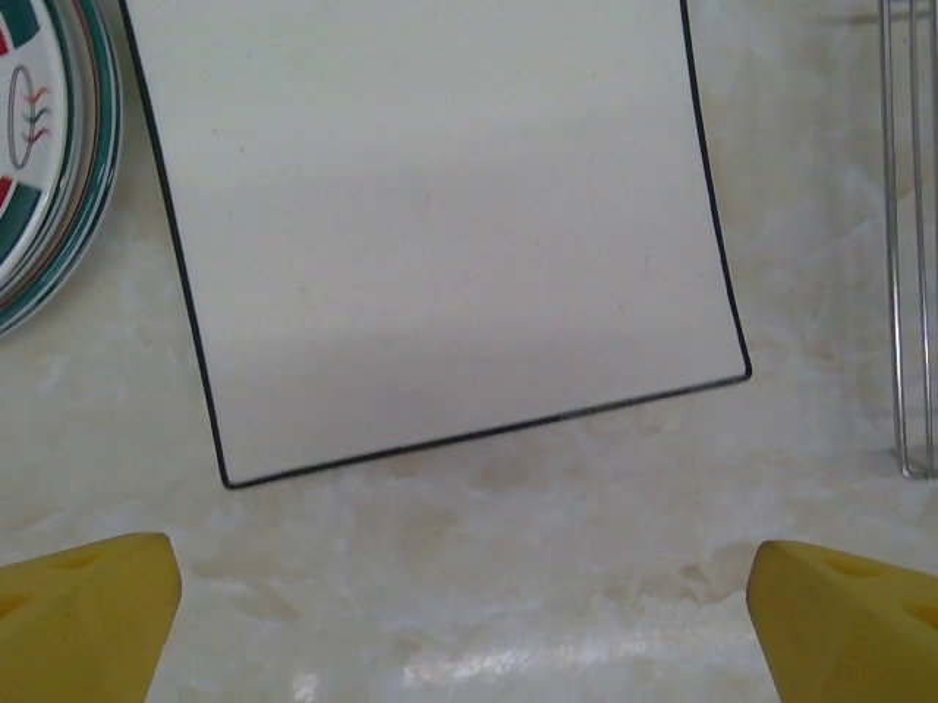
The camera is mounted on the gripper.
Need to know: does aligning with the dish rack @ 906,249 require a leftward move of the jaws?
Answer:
No
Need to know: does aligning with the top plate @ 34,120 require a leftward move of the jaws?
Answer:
Yes
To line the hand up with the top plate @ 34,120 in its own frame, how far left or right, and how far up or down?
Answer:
Left: 148 millimetres, up: 59 millimetres
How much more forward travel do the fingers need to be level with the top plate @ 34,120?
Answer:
142 millimetres
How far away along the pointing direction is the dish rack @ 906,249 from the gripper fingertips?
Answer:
186 millimetres
